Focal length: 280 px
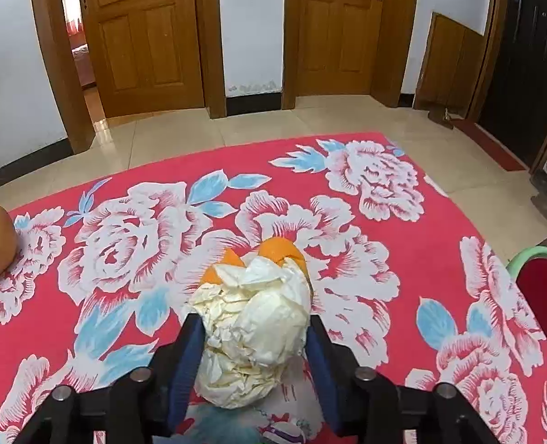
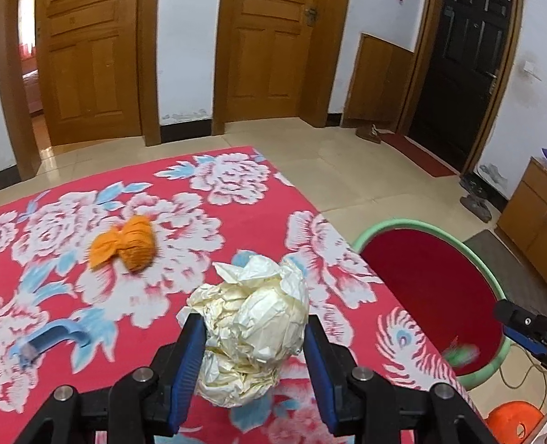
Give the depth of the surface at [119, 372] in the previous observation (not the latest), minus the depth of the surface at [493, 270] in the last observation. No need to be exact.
-103 cm
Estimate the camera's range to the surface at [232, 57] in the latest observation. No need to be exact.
174 cm
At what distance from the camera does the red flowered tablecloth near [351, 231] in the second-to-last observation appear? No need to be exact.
21 cm
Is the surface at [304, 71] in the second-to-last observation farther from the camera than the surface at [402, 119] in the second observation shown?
No
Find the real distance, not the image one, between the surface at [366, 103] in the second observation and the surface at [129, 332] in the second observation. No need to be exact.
260 cm
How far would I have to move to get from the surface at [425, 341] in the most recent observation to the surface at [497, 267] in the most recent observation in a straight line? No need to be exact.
149 cm
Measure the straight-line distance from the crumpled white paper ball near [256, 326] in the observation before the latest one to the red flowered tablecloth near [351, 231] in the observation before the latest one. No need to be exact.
13 cm
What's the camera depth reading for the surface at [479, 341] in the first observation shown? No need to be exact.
14 cm
